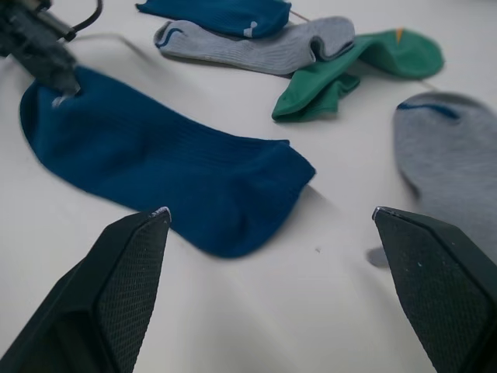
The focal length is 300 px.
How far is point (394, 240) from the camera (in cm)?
9.1
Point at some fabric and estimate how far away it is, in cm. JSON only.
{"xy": [408, 54], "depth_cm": 27.4}
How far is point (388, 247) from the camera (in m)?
0.095
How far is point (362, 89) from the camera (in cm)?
25.6
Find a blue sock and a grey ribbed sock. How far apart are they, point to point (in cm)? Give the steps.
Blue sock: at (230, 188), depth ≈ 18.9 cm
Grey ribbed sock: at (324, 38), depth ≈ 27.1 cm
Gap across the image ≈ 15.7 cm
Depth gap = 27.1 - 18.9 = 8.2 cm
Distance = sqrt(gap across the image^2 + depth gap^2) = sqrt(15.7^2 + 8.2^2) = 17.7 cm
